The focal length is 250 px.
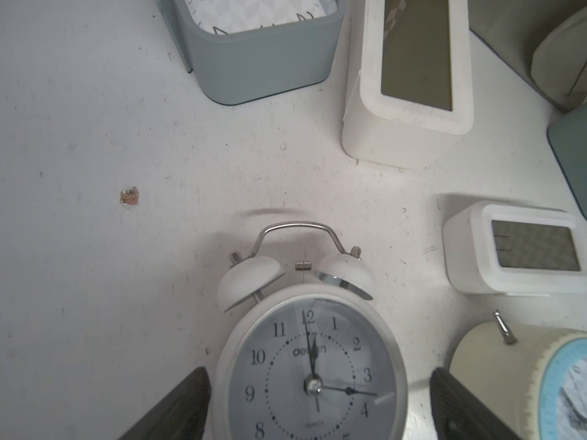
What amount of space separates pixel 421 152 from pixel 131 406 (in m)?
0.222

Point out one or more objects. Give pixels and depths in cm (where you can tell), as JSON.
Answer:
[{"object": "white twin-bell alarm clock", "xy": [310, 342]}, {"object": "white bench", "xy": [49, 151], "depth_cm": 15.7}]

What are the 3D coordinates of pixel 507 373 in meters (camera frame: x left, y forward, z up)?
(-0.108, 0.121, -0.073)

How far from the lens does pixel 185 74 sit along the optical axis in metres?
0.181

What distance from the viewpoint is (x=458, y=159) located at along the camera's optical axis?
199 millimetres

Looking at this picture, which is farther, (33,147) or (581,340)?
(33,147)

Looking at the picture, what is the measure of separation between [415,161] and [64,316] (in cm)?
23.5

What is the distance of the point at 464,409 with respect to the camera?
0.222 ft

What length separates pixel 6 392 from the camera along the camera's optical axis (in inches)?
4.79

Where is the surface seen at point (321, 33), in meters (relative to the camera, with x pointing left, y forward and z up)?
(-0.018, 0.155, 0.108)

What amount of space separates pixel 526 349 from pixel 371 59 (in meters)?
0.174

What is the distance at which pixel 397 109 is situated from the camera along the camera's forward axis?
0.148 metres

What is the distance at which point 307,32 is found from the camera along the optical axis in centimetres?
15.2

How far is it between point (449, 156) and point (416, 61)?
3.00 inches

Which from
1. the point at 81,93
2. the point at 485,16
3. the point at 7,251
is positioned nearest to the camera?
the point at 7,251

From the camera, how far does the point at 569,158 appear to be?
0.699ft

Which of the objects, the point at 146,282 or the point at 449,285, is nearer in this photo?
the point at 146,282

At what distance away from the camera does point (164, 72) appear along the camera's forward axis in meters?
0.179
